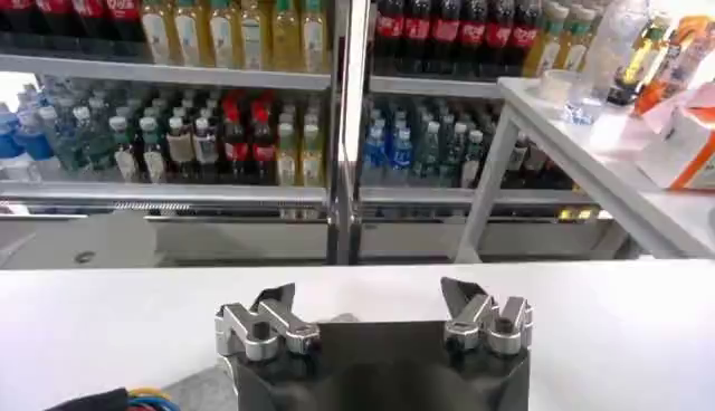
farther item, the spot at (539, 192) vs the spot at (575, 299) = spot at (539, 192)
the spot at (11, 290) vs the spot at (480, 211) farther = spot at (480, 211)
depth difference (the spot at (9, 160) farther than the spot at (216, 293)) (centimeters) = 69.9
